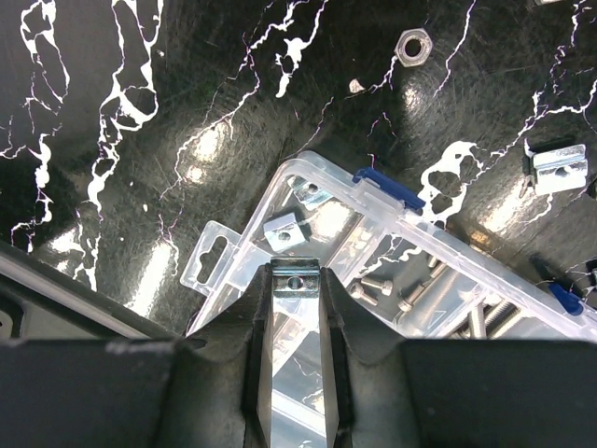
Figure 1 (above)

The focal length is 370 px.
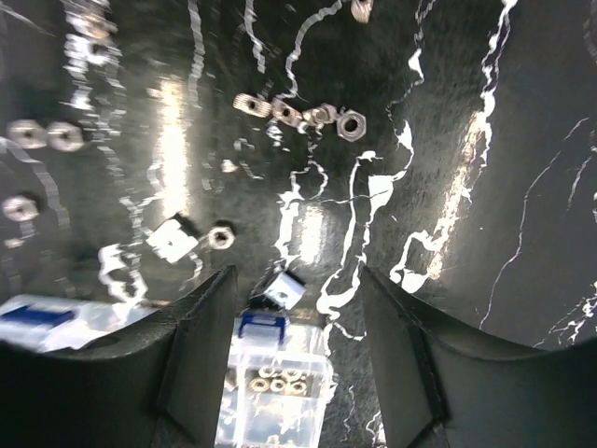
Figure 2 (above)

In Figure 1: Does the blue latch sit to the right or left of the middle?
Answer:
right
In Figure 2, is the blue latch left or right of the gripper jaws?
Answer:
left
